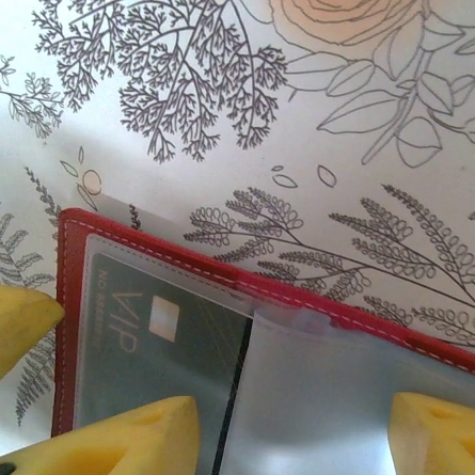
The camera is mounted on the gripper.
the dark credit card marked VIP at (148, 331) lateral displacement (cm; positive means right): -4.3
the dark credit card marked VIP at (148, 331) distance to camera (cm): 12.2
